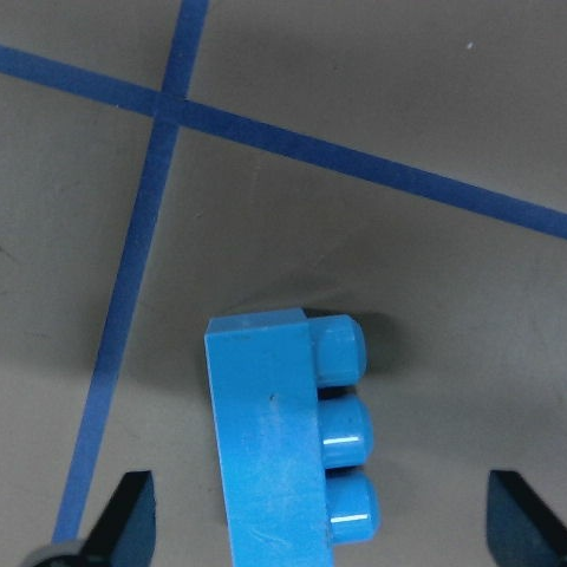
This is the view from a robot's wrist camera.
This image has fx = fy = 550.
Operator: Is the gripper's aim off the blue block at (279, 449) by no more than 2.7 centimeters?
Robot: yes
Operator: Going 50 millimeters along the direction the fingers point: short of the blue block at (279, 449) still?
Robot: no
